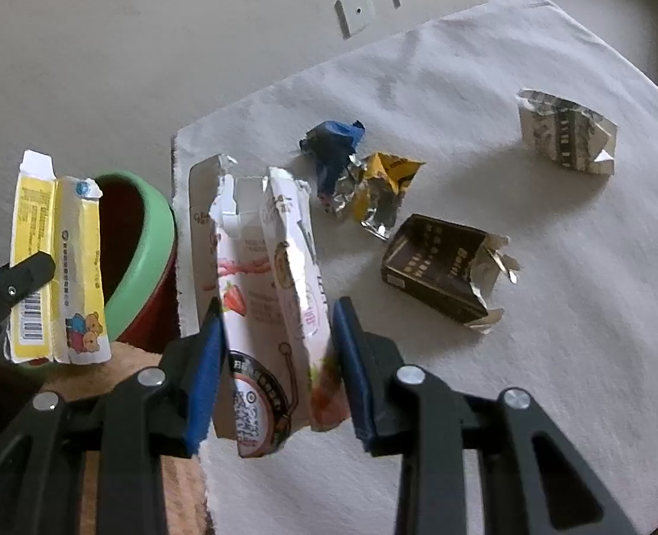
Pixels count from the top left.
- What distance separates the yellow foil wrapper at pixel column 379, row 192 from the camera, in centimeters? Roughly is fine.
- 24 centimeters.
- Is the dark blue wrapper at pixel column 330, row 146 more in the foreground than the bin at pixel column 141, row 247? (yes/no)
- Yes.
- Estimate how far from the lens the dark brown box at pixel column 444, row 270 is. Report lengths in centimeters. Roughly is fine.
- 22 centimeters.
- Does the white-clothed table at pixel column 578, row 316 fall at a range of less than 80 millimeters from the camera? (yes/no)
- No.
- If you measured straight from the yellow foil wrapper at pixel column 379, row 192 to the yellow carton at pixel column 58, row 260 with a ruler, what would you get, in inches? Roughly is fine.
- 8 inches.
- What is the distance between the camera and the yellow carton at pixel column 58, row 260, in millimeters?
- 172 millimeters.
